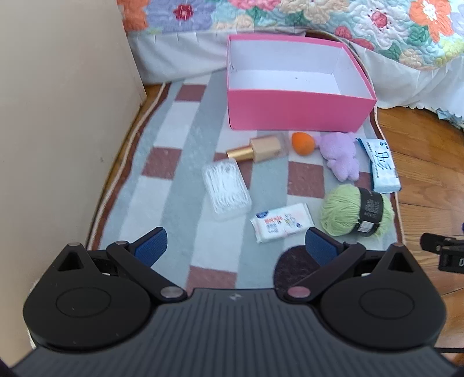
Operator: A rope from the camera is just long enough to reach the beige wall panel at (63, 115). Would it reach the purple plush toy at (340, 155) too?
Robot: no
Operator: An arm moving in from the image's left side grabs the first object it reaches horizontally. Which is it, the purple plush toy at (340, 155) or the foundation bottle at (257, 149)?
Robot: the foundation bottle
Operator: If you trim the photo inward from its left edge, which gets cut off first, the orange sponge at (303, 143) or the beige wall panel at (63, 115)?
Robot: the beige wall panel
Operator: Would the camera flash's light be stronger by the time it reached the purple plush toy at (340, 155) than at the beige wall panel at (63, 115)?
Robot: no
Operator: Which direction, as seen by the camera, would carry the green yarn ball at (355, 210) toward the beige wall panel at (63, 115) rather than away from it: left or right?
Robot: left
